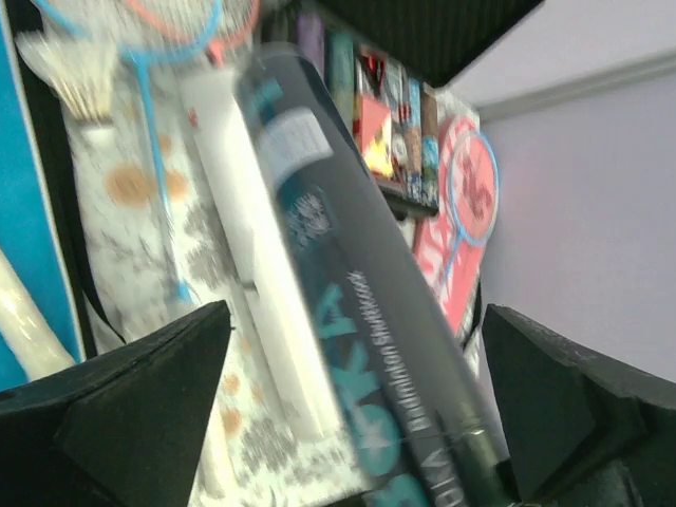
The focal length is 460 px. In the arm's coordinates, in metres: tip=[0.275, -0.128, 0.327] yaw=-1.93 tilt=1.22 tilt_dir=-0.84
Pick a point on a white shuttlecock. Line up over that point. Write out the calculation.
White shuttlecock: at (73, 62)
Spot straight below the gripper: (43, 312)
Error right in the picture ~ -0.003 m
Error up in the picture ~ 0.185 m
Picture right, in the arm's axes = (cos(yaw), sin(yaw)) = (cos(-1.93), sin(-1.93)) = (-0.352, -0.936)
Picture up, in the arm's axes = (-sin(yaw), cos(yaw)) = (0.936, -0.352)
Move = error right * picture right + error up * picture up = -0.003 * (-0.352, -0.936) + 0.185 * (0.936, -0.352) = (0.174, -0.062) m
Goal = tip + move = (0.275, -0.128) + (0.174, -0.062) = (0.449, -0.190) m
Distance to move = sqrt(0.174**2 + (-0.062)**2) = 0.185 m
Lined up already (within 0.02 m)? 0.185 >= 0.02, so no
